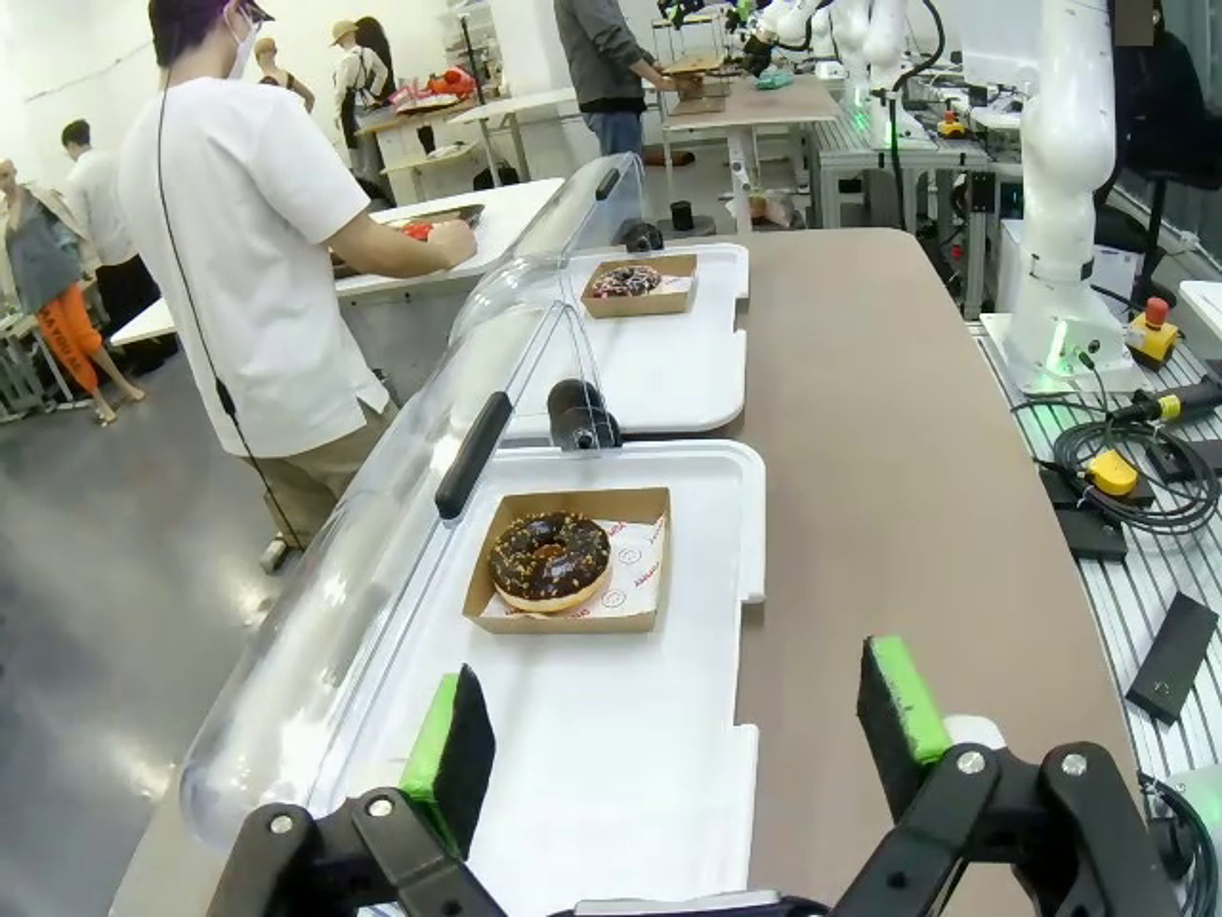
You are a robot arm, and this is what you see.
Q1. Hey, how wide's the cardboard box at (638, 507)?
A1. 147 millimetres

Q2. Grasp planning: width of the chocolate donut at (548, 562)?
A2. 91 millimetres

Q3. what is distance of the cardboard box at (638, 507) to the camera
A3. 563 millimetres

Q4. How far off is the chocolate donut at (548, 562) from whoever took this picture?
A4. 506 millimetres

